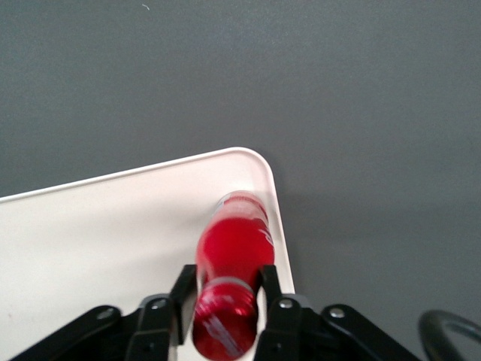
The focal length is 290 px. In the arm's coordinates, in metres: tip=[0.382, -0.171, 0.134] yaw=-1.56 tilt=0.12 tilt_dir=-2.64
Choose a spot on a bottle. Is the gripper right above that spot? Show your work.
Bottle: at (233, 256)
Where the gripper would land: (225, 280)
Offset right in the image ≈ 0.004 m
Offset up in the image ≈ 0.019 m
Image right, in the arm's axes = (cos(yaw), sin(yaw)) = (cos(-1.56), sin(-1.56)) = (0.011, -1.000)
Image up, in the arm's axes = (-sin(yaw), cos(yaw)) = (1.000, 0.011)
Move = offset right × image right + offset up × image up = 0.004 × (0.011, -1.000) + 0.019 × (1.000, 0.011) = (0.019, -0.004) m
Goal = tip + move = (0.382, -0.171) + (0.019, -0.004) = (0.401, -0.175) m
Distance to move = √(0.019² + (-0.004)²) = 0.019 m
Lined up (within 0.02 m)? 0.019 < 0.02, so yes
